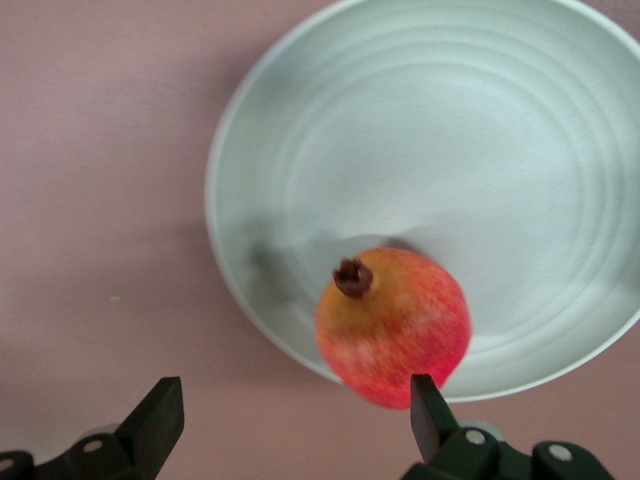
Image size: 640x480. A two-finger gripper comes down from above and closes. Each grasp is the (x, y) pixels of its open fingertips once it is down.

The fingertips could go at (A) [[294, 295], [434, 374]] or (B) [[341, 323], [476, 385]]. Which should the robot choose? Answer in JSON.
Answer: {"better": "A", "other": "finger_hits_object"}

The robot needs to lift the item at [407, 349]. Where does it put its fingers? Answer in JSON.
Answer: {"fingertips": [[307, 308], [480, 334]]}

